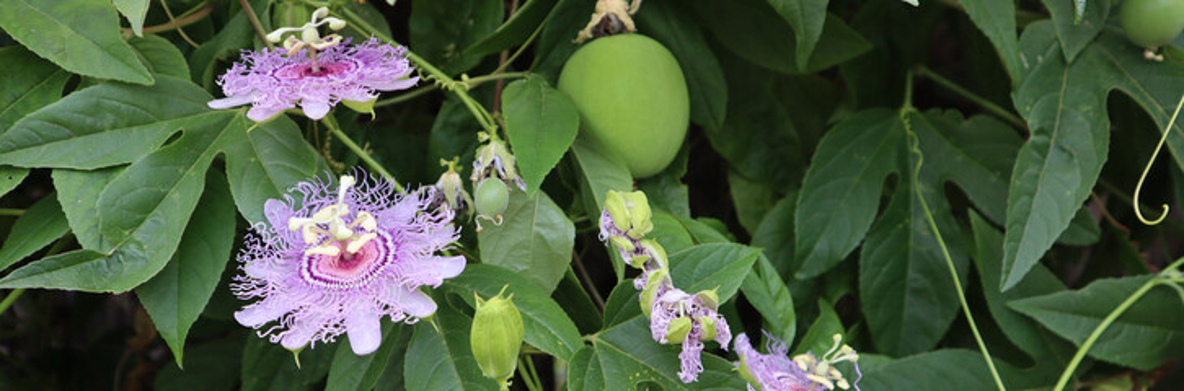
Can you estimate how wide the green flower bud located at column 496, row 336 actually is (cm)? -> About 1.5 cm, judging by the image.
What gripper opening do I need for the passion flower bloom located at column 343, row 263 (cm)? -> About 7.1 cm.
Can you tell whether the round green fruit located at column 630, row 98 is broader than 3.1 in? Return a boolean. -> false
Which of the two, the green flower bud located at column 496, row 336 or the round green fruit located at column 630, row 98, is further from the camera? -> That would be the round green fruit.
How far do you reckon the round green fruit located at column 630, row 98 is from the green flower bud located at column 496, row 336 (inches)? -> roughly 4.9 in
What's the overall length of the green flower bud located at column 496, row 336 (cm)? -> I'd guess 2.5 cm.
